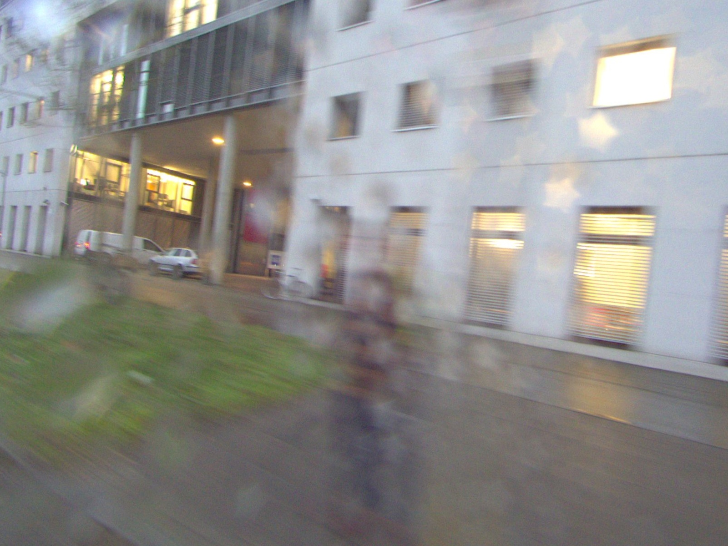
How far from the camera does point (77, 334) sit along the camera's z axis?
6.37 m

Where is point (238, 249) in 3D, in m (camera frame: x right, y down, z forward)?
(-10.74, -1.91, 39.38)

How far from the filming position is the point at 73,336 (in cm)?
633

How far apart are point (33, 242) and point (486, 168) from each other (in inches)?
1392

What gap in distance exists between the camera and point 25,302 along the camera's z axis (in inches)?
369

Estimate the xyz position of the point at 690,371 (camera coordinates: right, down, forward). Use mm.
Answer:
(6357, 1851, 8370)

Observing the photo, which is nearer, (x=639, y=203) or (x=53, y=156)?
(x=639, y=203)

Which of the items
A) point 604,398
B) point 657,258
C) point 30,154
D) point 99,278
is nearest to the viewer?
point 604,398

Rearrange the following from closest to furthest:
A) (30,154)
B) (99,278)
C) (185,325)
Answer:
(185,325), (99,278), (30,154)

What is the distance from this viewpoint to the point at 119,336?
6384 millimetres

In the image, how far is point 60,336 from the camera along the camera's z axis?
630cm

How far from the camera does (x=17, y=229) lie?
105 ft

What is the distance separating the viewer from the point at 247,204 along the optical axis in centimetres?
3965

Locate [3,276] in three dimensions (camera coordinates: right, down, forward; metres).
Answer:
(-10.97, 0.11, 14.31)

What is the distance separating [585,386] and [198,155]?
27021 mm

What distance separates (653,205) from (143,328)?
9.91m

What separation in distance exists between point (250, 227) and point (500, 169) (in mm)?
39820

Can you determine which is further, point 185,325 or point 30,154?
point 30,154

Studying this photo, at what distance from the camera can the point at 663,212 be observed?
8.89 m

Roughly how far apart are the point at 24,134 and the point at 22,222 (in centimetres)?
603

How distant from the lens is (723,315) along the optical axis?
27.5 ft

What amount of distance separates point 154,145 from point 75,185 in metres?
6.85

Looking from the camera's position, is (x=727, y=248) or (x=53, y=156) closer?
(x=727, y=248)
